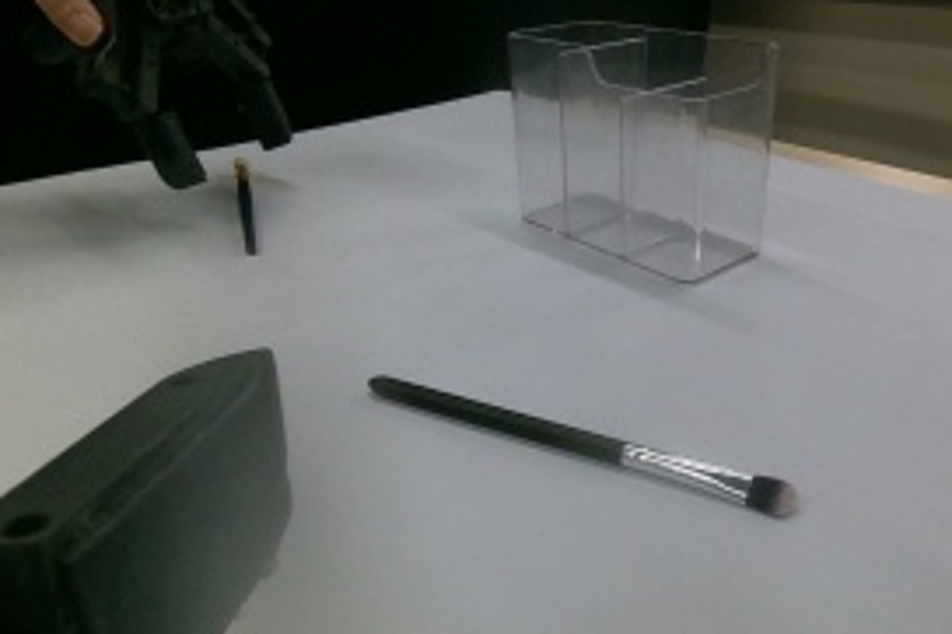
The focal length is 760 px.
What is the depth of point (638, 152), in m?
0.341
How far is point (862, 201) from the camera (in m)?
0.440
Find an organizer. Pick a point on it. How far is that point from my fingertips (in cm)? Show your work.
Where the fingertips would meet: at (643, 369), depth ≈ 11.2 cm
Organizer: at (642, 103), depth ≈ 32.9 cm
Forward = object depth - fingertip depth = 32.9 - 11.2 = 21.7 cm
Right of the fingertips ≈ 1.7 cm
Down from the fingertips ≈ -10.2 cm
Straight-line distance = √(forward² + right² + down²) = √(21.7² + 1.7² + (-10.2)²) = 24.0 cm
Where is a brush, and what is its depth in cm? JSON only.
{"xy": [761, 492], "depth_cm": 22.0}
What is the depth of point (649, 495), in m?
0.227
